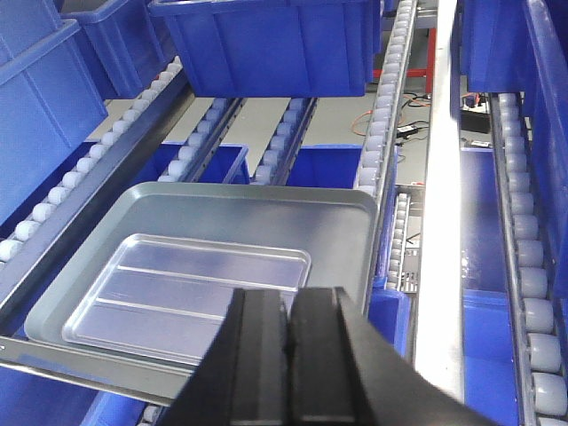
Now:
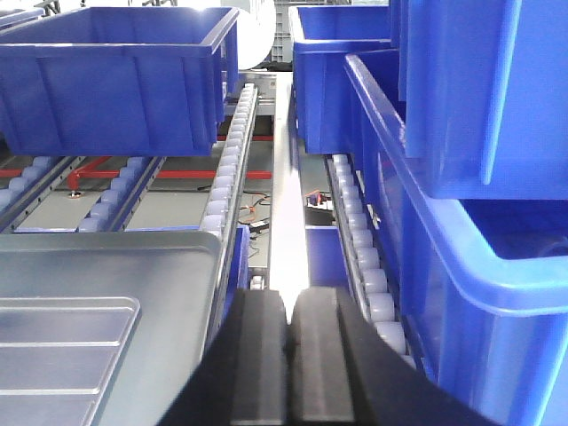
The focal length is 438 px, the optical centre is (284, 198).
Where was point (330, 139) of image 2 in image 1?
[498, 76]
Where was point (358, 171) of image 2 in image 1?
[526, 117]
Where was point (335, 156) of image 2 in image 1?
[501, 95]
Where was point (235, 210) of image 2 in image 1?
[389, 159]
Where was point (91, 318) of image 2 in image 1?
[274, 264]
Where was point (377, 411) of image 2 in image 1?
on the gripper
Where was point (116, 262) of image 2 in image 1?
[288, 213]
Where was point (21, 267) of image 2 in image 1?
[218, 212]
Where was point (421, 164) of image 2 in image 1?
out of view
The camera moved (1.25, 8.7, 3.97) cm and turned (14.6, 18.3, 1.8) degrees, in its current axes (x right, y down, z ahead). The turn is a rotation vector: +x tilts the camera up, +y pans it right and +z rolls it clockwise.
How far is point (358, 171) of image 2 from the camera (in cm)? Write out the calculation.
In image 1: (526, 117)
Lens distortion: small
Corrected for the turn = (526, 117) rotated by (-14.6, -18.3, -1.8) degrees = (363, 228)
Parallax in y = 228 - 171 = 57 px
Pixels from centre = 228 - 198 = 30 px
Depth = (focal length * move down - pixels from centre * move ahead) / parallax = (438 * 8.7 - 30 * 3.97) / 57 = (3810.6 - 119.1) / 57 = 3691.5 / 57 = 64.8 cm
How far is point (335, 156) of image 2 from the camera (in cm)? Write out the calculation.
In image 1: (501, 95)
Lens distortion: small
Corrected for the turn = (501, 95) rotated by (-14.6, -18.3, -1.8) degrees = (341, 210)
Parallax in y = 210 - 156 = 54 px
Pixels from centre = 210 - 198 = 12 px
Depth = (focal length * move down - pixels from centre * move ahead) / parallax = (438 * 8.7 - 12 * 3.97) / 54 = (3810.6 - 47.64) / 54 = 3762.96 / 54 = 69.7 cm
